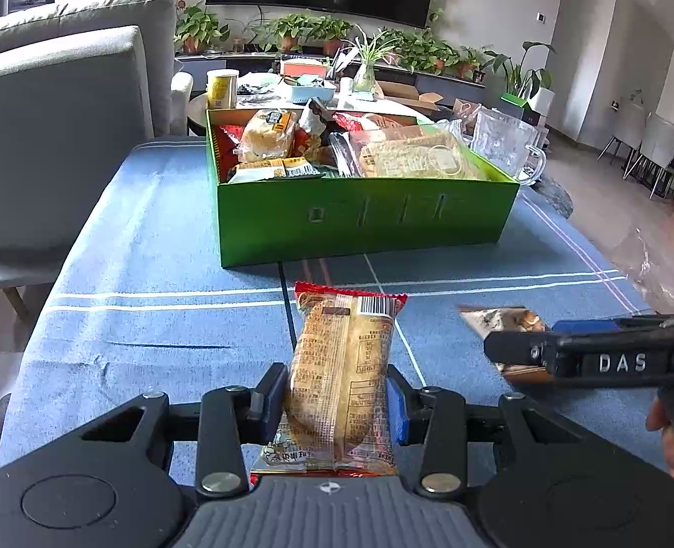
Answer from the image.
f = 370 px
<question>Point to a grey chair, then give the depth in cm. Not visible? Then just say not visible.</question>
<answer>(39,139), 42 centimetres</answer>
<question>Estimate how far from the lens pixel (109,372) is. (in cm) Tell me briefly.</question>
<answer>18 centimetres or so.</answer>
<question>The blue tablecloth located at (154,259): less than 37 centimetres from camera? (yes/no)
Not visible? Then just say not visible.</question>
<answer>Yes.</answer>
